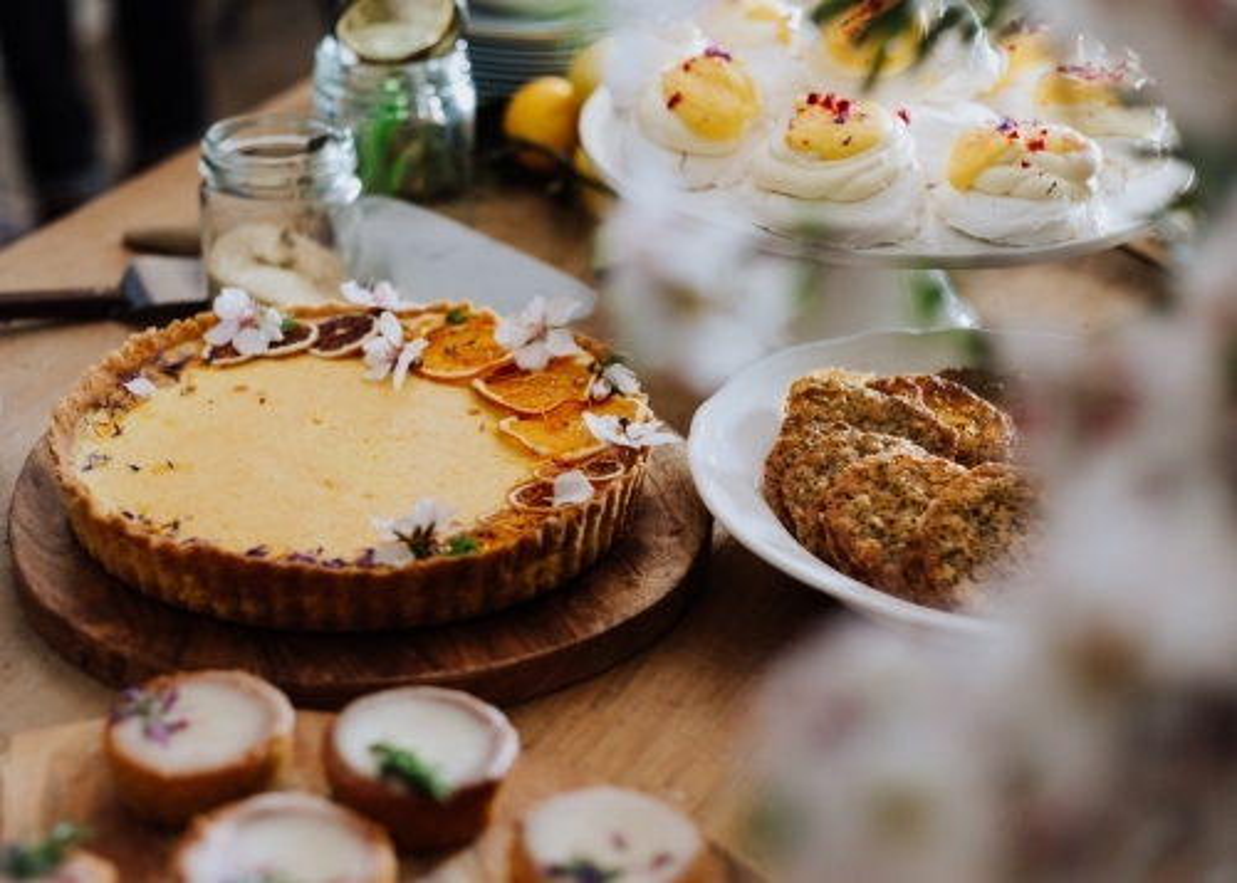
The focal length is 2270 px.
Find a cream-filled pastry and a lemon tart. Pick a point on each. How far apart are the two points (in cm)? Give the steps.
Cream-filled pastry: at (837, 174), depth ≈ 105.6 cm
Lemon tart: at (352, 463), depth ≈ 97.2 cm
Difference in the image plane ≈ 25.4 cm
Depth difference = 105.6 - 97.2 = 8.4 cm
Straight-line distance = √(difference in the image plane² + depth difference²) = √(25.4² + 8.4²) = 26.8 cm
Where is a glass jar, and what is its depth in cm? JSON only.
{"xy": [278, 206], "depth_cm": 117.9}
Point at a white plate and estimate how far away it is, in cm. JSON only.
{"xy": [906, 253], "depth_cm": 105.1}
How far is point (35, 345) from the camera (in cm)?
117.0
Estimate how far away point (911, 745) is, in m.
0.575
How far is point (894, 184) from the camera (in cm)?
106.3
